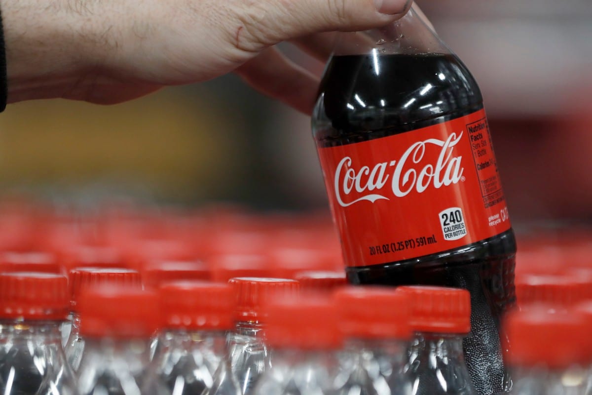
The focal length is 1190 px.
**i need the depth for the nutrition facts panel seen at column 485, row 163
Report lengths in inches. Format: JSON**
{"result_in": 19.0}

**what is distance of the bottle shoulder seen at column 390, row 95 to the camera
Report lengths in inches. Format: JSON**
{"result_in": 19.0}

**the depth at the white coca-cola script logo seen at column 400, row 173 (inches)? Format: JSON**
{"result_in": 18.5}

